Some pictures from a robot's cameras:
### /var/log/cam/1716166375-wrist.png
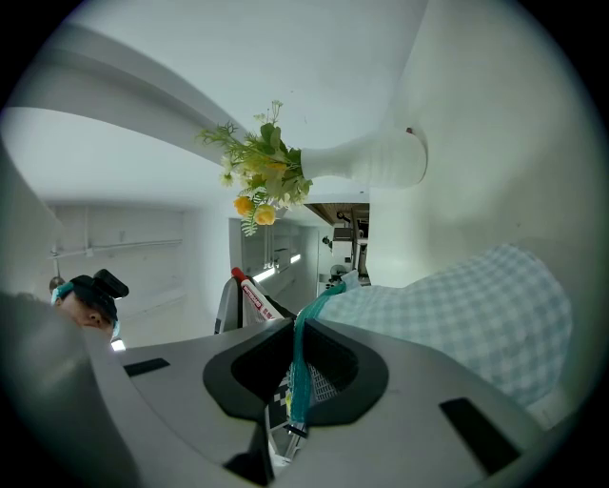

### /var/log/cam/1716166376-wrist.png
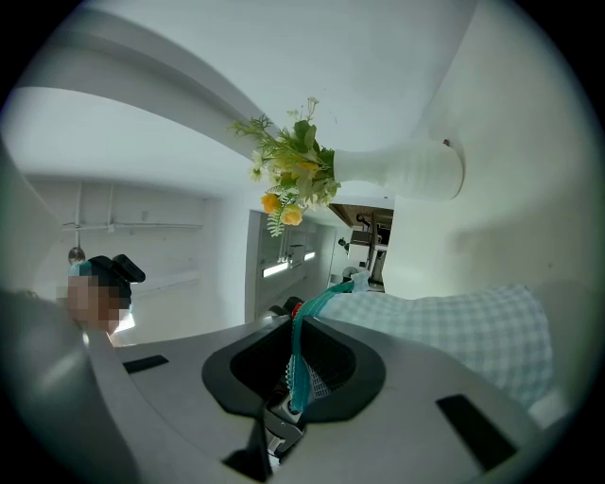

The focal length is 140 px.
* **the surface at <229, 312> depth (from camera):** 76 inches.
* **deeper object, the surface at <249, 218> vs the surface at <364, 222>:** The surface at <364, 222>.
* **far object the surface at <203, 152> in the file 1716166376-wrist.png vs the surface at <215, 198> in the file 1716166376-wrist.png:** The surface at <215, 198> in the file 1716166376-wrist.png.
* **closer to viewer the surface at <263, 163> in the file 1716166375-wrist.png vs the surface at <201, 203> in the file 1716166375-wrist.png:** The surface at <263, 163> in the file 1716166375-wrist.png.
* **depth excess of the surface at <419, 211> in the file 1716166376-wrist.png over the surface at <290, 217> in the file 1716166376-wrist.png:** 4 inches.
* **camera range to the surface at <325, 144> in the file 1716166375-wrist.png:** 28 inches.
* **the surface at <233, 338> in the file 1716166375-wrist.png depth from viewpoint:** 3 inches.
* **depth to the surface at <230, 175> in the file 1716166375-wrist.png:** 8 inches.
